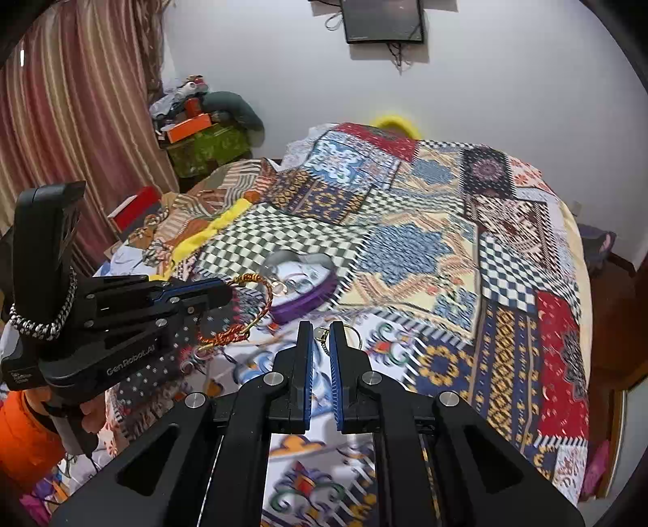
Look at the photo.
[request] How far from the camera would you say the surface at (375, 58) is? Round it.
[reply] About 36 in from the camera.
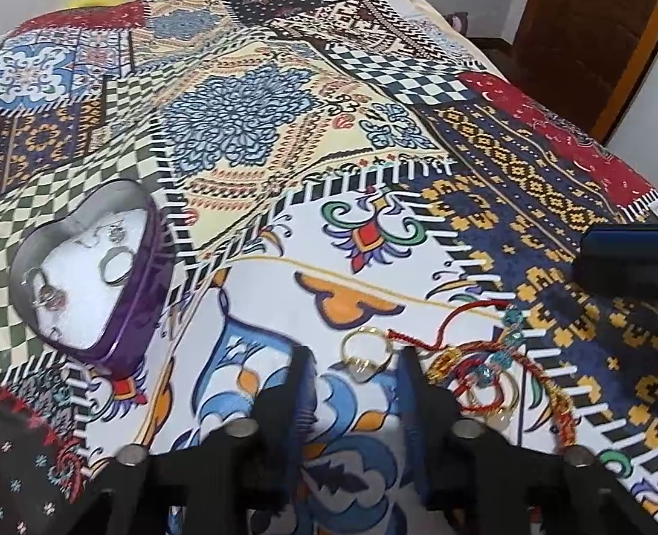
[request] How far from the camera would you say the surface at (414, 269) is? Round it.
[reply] About 6 in from the camera.
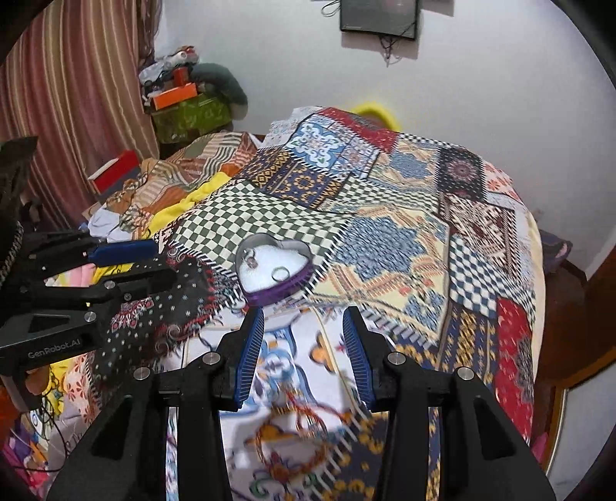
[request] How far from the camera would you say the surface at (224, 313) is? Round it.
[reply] About 11 in from the camera.
